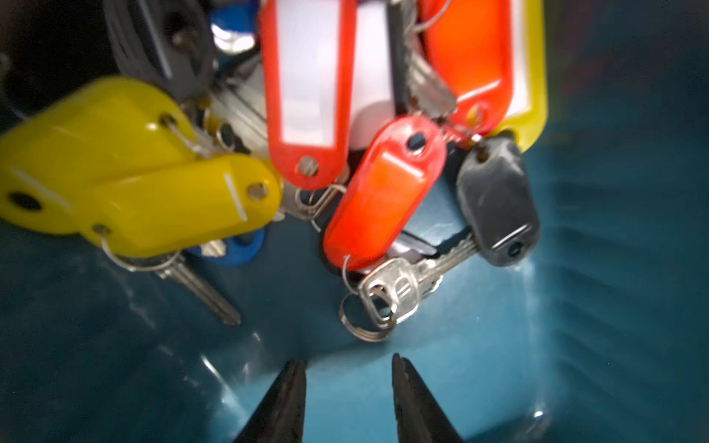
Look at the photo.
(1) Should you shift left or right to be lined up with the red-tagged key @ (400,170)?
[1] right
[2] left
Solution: 1
